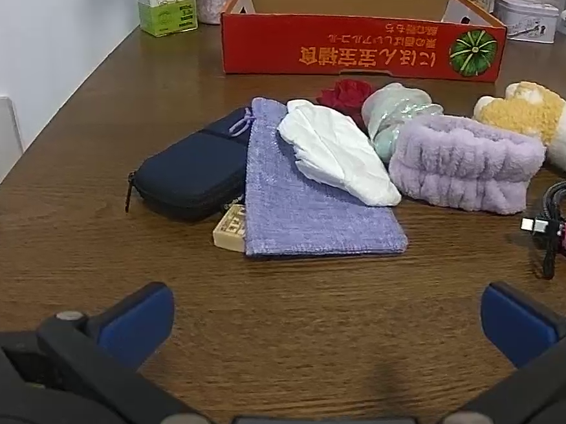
Which way should the lilac knit pouch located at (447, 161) be pushed to move it toward the nearest side edge of the photo, right or left? right
Would it be wrong to say the lilac knit pouch is in the right half of the picture? no
